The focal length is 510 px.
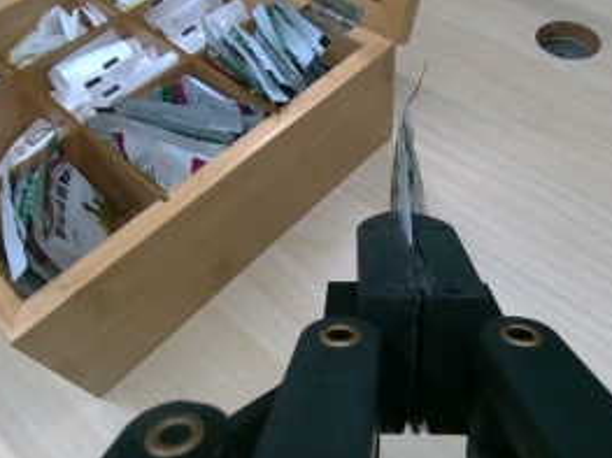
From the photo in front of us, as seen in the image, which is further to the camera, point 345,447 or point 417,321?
point 417,321

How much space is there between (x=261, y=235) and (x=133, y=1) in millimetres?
192

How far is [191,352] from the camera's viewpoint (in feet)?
0.882

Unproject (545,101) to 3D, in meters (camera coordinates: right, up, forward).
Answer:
(0.170, 0.091, 0.342)

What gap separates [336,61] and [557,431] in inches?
10.71

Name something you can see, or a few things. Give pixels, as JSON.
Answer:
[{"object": "tea sachet", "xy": [406, 161]}]

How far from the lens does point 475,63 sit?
0.371 metres

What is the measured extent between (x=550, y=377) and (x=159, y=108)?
0.792 ft

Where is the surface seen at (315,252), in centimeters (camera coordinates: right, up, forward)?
(0.6, -1.3, 29.4)

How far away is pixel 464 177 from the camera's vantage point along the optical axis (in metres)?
0.312

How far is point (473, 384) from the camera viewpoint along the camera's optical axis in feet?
0.249

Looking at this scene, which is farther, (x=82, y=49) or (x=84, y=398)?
(x=82, y=49)

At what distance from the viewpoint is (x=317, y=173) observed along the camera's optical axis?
0.293m

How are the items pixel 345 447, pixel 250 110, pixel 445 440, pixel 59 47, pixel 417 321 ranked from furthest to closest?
pixel 59 47
pixel 250 110
pixel 445 440
pixel 417 321
pixel 345 447

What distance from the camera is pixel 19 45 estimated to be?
34.8cm

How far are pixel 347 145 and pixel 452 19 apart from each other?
0.188m

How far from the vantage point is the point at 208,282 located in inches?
10.77

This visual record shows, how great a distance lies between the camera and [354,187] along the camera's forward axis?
31.7 centimetres
